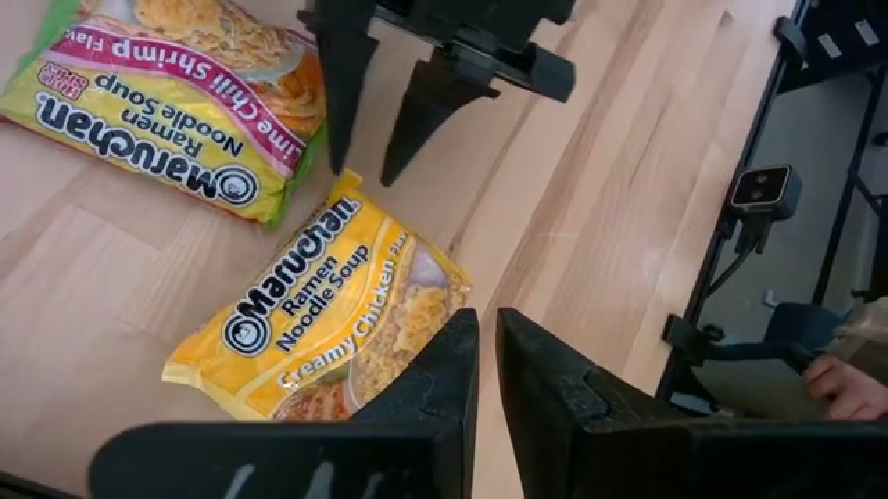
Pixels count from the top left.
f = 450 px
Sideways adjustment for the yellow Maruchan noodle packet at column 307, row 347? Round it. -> left: 0.08 m
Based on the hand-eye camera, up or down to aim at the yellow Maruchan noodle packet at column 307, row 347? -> down
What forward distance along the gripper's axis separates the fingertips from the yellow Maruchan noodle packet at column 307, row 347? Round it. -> about 0.10 m
